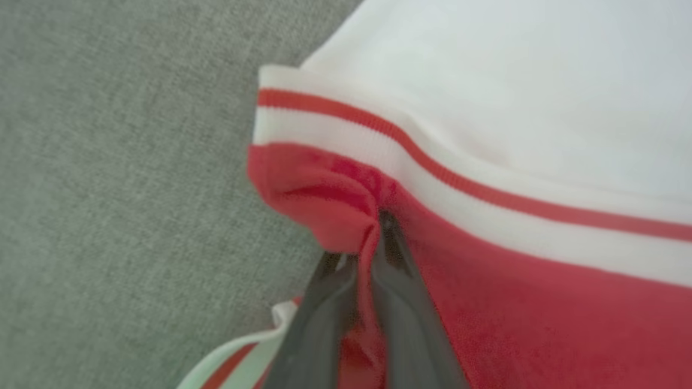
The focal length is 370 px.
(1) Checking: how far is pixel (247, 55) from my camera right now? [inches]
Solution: 4.0 in
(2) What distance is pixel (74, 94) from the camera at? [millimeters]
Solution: 104 mm
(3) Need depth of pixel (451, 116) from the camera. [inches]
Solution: 3.9 in
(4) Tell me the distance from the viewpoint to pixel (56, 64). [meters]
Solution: 0.105 m
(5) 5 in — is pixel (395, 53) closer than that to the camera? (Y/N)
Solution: Y
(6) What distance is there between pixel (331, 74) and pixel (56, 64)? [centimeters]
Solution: 7.8 cm
